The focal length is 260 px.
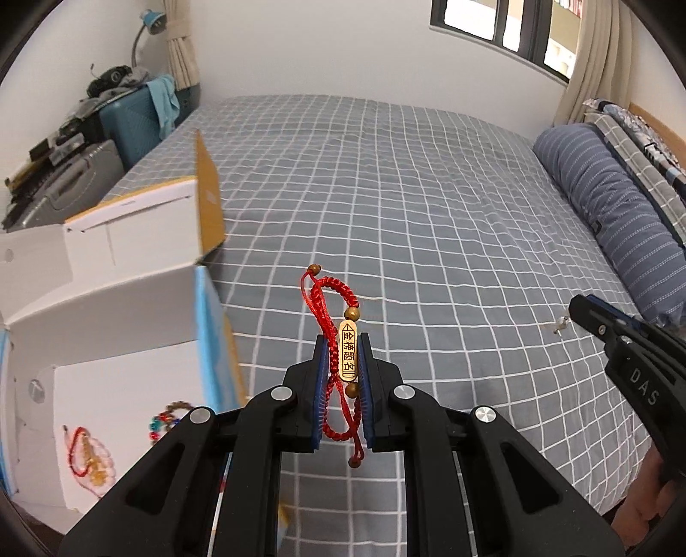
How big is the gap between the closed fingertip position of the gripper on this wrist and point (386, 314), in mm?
199

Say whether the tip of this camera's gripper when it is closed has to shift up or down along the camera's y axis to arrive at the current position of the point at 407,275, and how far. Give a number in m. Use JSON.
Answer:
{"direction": "up", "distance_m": 0.043}

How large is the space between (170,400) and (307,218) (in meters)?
0.350

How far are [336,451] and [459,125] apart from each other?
1.054m

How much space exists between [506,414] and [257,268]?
375 millimetres

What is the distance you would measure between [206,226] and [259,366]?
0.515 feet

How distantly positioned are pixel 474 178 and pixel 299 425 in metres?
0.762

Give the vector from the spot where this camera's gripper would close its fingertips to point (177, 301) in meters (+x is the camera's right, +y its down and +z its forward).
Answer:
(-0.157, -0.015, 0.087)

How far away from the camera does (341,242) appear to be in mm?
404

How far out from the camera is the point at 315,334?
0.294 m

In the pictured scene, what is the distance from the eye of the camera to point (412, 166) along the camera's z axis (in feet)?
2.047

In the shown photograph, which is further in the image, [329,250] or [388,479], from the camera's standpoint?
[329,250]

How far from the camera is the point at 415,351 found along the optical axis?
0.289 m

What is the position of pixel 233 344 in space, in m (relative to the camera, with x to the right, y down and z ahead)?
(-0.118, 0.069, 0.265)

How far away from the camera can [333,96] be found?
0.863m

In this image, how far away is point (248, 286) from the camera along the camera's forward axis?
0.333m

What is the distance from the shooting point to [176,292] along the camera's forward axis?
0.209 metres

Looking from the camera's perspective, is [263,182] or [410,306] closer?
[410,306]

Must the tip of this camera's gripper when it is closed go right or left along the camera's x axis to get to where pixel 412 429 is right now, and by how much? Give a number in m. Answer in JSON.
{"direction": "right", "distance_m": 0.019}

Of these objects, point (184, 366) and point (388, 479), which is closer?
point (388, 479)

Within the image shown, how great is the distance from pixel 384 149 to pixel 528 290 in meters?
0.540

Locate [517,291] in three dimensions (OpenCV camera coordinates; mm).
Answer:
(289, 16, 363)

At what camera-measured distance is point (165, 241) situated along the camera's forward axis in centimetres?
36.7

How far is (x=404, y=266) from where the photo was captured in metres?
0.381

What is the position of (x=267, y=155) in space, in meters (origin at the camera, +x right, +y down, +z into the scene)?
(-0.195, -0.331, 0.618)

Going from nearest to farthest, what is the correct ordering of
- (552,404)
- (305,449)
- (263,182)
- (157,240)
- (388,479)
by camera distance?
(305,449), (388,479), (552,404), (157,240), (263,182)

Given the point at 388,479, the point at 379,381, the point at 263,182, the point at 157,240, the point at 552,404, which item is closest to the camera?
the point at 379,381
